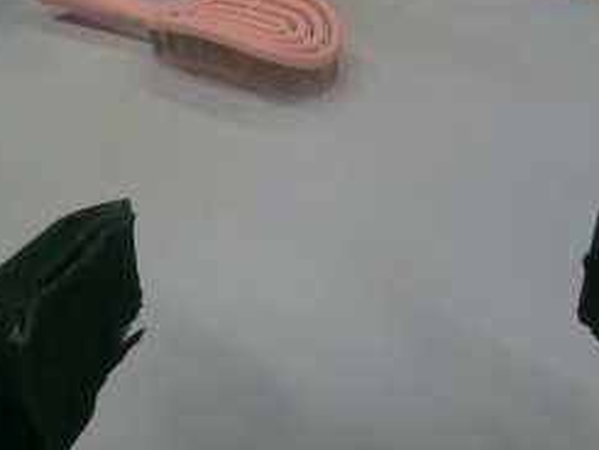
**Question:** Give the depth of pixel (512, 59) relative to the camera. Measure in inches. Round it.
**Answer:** 12 in, roughly.

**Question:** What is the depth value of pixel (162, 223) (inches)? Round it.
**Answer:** It's about 9 in away.

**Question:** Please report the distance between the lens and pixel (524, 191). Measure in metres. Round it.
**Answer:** Looks like 0.23 m.

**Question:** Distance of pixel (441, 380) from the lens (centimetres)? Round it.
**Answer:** Around 17 cm.

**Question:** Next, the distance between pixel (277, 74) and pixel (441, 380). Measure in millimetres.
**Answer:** About 186 mm apart.

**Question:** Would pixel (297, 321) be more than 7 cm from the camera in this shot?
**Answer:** yes

